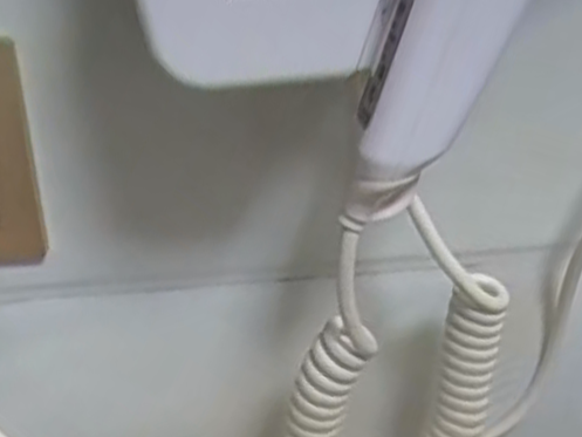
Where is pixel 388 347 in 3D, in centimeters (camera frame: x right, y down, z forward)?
(4.2, 5.5, 39.6)

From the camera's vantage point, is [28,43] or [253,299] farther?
[253,299]

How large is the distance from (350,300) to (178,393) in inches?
5.73

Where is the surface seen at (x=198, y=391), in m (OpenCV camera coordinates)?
(-0.042, 0.079, 0.421)

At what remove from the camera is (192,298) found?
387mm

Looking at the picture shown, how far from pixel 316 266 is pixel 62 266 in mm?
103

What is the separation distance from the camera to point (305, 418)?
343mm

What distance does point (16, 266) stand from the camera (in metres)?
0.367

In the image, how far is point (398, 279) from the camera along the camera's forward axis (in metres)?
0.386

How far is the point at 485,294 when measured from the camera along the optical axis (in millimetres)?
331

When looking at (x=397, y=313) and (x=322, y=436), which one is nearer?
(x=322, y=436)

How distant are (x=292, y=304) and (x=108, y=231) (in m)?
0.082

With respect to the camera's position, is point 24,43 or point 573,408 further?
point 573,408

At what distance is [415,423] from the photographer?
1.370ft

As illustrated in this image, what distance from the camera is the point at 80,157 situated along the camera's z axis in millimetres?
354

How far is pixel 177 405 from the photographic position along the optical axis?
1.400 feet

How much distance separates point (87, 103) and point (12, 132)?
3.0 cm

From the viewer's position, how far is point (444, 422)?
14.63 inches

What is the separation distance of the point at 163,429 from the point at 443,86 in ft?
0.694

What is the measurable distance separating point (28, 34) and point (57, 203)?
0.066 metres

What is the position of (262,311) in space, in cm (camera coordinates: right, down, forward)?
(-1.2, 3.9, 38.9)
